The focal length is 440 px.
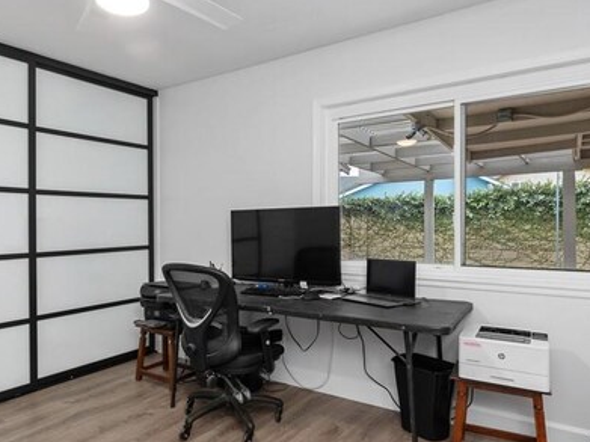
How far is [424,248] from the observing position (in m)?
3.13

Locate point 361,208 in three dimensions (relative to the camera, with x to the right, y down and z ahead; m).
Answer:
(0.49, -0.09, 3.43)

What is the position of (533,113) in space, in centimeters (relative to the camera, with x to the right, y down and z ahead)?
(146, -66, 285)

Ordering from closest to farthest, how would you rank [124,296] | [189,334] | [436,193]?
[189,334] < [436,193] < [124,296]

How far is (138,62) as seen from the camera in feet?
11.5

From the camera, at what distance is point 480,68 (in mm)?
2781

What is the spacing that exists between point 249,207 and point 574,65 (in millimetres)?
2351

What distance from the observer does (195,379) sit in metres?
3.49

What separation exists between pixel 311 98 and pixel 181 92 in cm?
144

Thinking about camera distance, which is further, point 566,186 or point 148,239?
point 148,239

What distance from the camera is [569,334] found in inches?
101

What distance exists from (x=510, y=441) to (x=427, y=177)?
168 cm

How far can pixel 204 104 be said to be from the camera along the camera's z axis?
3972 mm

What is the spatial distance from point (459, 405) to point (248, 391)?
4.35ft

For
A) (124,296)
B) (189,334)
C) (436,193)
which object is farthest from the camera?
(124,296)

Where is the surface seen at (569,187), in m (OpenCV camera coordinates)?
(1.61, -0.20, 2.74)

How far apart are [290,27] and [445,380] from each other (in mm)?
2438

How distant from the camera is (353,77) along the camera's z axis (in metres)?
3.22

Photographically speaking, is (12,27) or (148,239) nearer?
(12,27)

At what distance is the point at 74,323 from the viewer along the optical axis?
3.52 meters

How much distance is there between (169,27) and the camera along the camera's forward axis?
9.46ft

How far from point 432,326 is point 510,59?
1.67 meters

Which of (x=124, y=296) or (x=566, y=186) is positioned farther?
(x=124, y=296)
